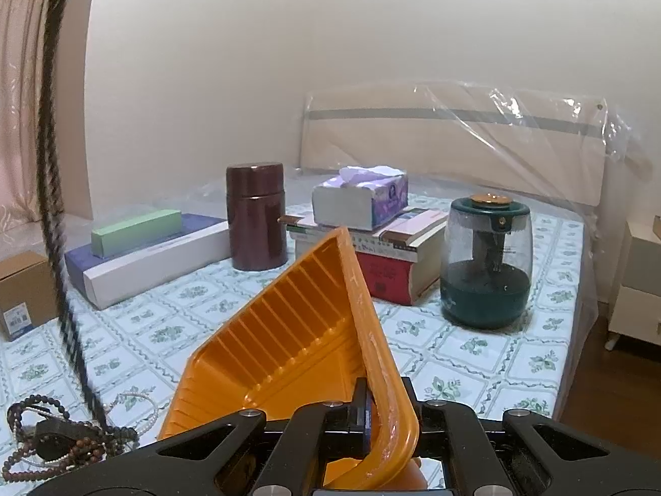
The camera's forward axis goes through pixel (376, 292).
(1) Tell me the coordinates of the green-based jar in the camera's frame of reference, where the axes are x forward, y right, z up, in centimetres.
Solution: [44.3, 12.9, 3.0]
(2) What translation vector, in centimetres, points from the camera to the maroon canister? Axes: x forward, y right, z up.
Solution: [62.0, -22.0, 13.9]
